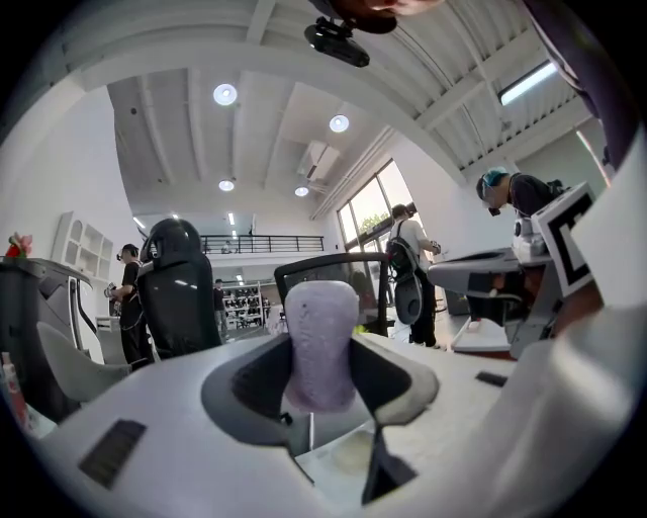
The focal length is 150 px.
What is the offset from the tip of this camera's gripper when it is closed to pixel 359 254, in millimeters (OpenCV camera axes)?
(131, -72, 462)

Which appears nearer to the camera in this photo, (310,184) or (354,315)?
(354,315)

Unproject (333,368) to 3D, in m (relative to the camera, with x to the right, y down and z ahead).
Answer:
(0.007, 0.079, 0.096)

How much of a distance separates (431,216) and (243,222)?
617.6cm

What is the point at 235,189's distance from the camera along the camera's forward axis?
5175 millimetres

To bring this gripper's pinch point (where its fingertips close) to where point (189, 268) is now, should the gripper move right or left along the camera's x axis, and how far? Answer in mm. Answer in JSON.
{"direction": "left", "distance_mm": 403}

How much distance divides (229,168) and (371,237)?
5.696 meters

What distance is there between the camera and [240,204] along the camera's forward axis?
210.73 inches

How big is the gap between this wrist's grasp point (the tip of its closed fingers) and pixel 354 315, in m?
0.021

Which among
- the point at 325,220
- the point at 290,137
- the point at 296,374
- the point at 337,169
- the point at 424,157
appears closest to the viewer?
the point at 296,374

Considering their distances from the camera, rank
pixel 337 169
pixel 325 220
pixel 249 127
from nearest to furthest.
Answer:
pixel 249 127, pixel 337 169, pixel 325 220

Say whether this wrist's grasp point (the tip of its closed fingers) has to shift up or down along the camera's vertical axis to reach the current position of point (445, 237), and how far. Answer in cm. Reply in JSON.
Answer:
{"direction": "up", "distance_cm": 54.2}

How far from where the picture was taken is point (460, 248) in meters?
2.541

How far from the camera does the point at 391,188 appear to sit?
4.249m

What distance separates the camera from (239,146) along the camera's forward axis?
3893 mm

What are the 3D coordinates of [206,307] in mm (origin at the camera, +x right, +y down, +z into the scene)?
(-342, 141, 376)

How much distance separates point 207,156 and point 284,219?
3743 millimetres

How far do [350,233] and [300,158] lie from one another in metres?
3.427

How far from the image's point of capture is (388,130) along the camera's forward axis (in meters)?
3.361

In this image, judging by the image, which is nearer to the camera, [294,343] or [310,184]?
[294,343]

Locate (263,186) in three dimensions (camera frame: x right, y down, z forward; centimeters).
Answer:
(-245.5, -299.9, 571.7)

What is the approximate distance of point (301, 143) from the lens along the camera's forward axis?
4.382m

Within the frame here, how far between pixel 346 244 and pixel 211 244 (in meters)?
5.158

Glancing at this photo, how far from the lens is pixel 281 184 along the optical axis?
5814 millimetres

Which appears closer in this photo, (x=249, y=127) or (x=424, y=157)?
(x=424, y=157)

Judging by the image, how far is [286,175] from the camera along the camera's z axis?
18.027 feet

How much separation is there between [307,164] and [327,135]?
1173 millimetres
